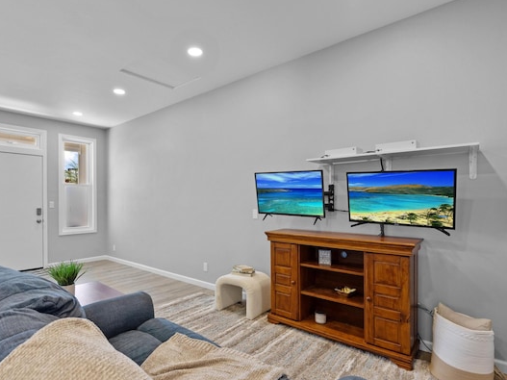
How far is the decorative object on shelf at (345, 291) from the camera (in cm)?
270.0
